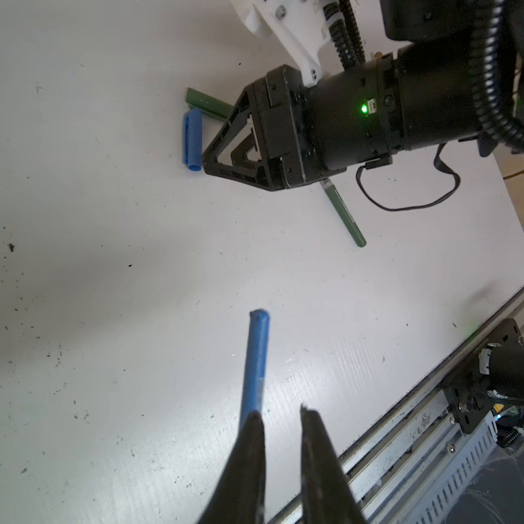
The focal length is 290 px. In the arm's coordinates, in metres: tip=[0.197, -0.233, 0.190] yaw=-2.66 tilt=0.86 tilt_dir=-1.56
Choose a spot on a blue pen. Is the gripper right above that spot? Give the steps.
Blue pen: pixel (255, 358)
Going straight down, the gripper lands at: (183, 381)
Gap right in the picture: about -0.004 m
Gap up in the picture: about 0.021 m
Picture right, in the arm's axes = (cos(yaw), sin(yaw)) = (cos(-2.66), sin(-2.66)) = (-0.886, -0.463)
Picture up, in the arm's axes = (-sin(yaw), cos(yaw)) = (0.463, -0.886)
Move = gap right * picture right + gap up * picture up = -0.004 * (-0.886, -0.463) + 0.021 * (0.463, -0.886) = (0.013, -0.017) m
Target = tip + move = (0.197, -0.233) + (0.013, -0.017) = (0.210, -0.250) m
Length of the move = sqrt(0.013^2 + (-0.017)^2) = 0.021 m
Lined up (within 0.02 m)? 0.021 >= 0.02, so no
